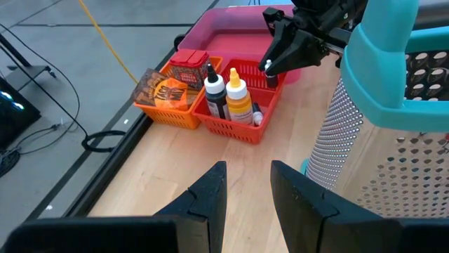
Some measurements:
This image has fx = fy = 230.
Which is true of the grater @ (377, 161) compared with the small bottle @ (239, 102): it is farther from the camera, or it is closer to the camera? closer
Is the gripper to the left or right of the orange tray @ (181, 119) in the image? right
gripper needs to avoid the white cap @ (214, 87) — move left or right? right
Locate the grater first; is the orange tray @ (181, 119) on its left or right side in the image? left
where is the orange tray @ (181, 119) relative to the small bottle @ (239, 102) in camera left/right, up/down, forward/back terms? Roughly is fine. 9 cm left, 2 cm down, 7 cm forward
Thinking about the grater, would the white cap @ (214, 87) need to go farther away from the camera or closer to the camera to end up in the same spot? closer
With respect to the small bottle, does the grater appear down or up in the frame? down
